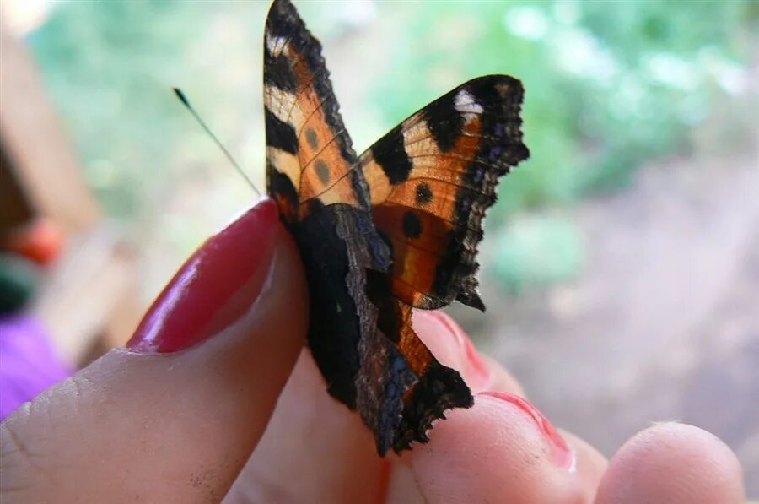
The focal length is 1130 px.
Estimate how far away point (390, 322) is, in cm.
7.9
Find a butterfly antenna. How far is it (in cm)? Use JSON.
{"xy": [213, 138], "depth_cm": 8.4}
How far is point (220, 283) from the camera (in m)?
0.086
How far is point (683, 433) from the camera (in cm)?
8.0
